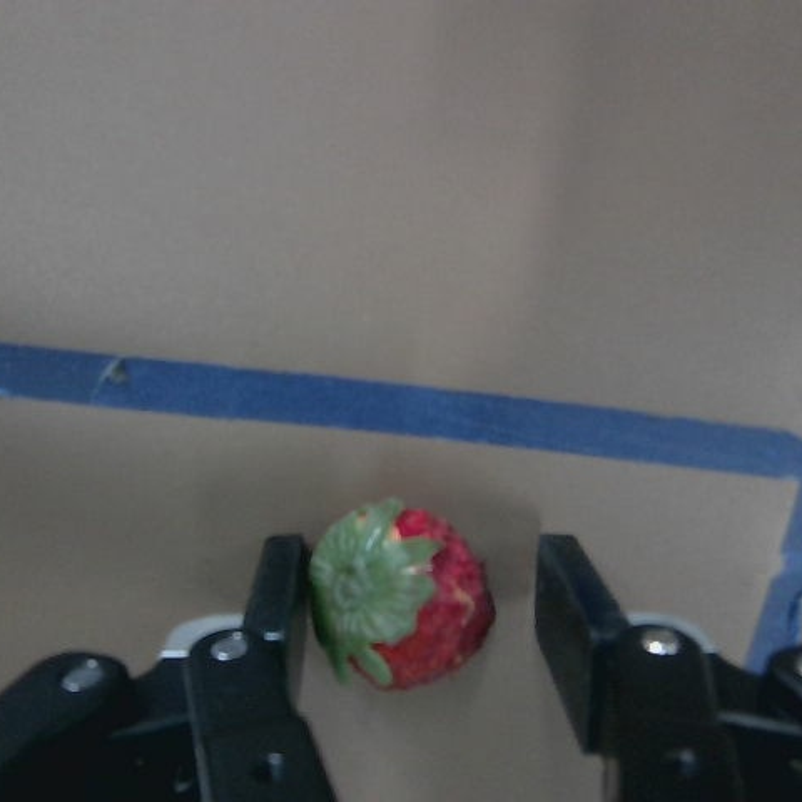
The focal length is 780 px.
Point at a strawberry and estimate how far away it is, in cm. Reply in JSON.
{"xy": [403, 605], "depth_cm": 12.4}
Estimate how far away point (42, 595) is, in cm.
15.0
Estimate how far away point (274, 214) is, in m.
0.134
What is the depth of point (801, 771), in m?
0.097
